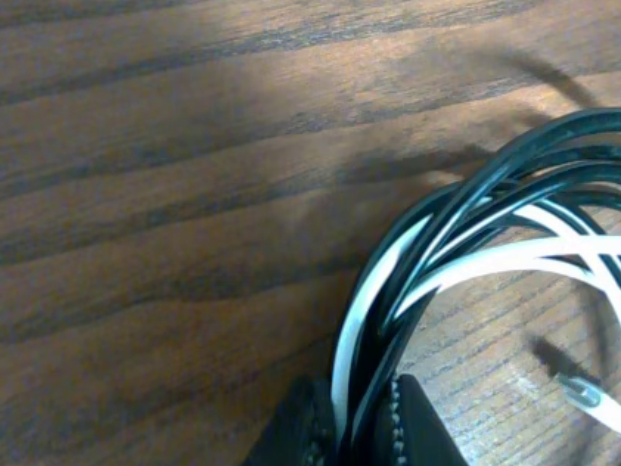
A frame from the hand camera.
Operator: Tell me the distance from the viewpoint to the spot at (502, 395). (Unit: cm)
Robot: It's 11 cm away.
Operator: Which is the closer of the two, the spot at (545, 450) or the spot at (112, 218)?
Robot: The spot at (112, 218), by the look of it.
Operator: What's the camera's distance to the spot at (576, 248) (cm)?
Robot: It's 10 cm away.
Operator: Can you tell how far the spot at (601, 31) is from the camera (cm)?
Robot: Looks like 12 cm.
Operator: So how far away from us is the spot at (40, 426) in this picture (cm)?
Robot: Approximately 9 cm.
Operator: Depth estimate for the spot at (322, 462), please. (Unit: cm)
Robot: I'd say 7 cm.
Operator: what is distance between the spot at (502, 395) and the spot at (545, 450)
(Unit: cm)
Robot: Around 2 cm.
